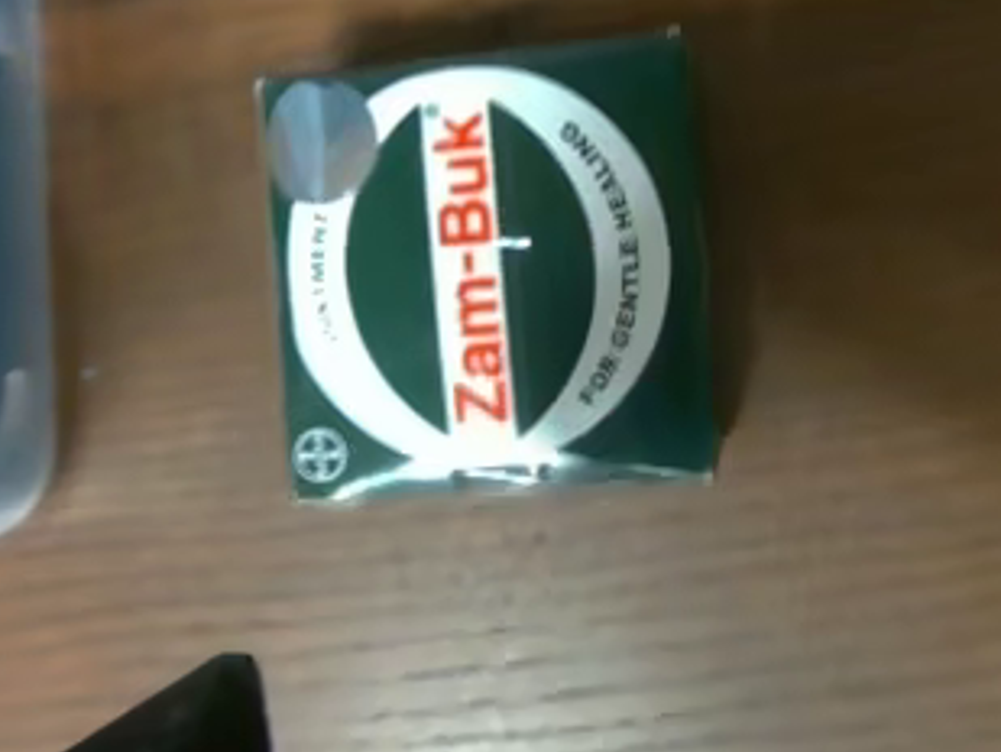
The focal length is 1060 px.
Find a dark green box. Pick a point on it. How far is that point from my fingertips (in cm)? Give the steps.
Where the fingertips would meet: at (649, 744), depth ≈ 9.5 cm
Dark green box: at (490, 283), depth ≈ 14.6 cm
Forward = object depth - fingertip depth = 14.6 - 9.5 = 5.1 cm
Right of the fingertips ≈ -2.2 cm
Down from the fingertips ≈ -4.5 cm
Total distance = sqrt(forward^2 + right^2 + down^2) = sqrt(5.1^2 + (-2.2)^2 + (-4.5)^2) = 7.1 cm
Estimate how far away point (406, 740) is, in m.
0.180
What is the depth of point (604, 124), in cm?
14.4
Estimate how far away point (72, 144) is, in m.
0.181
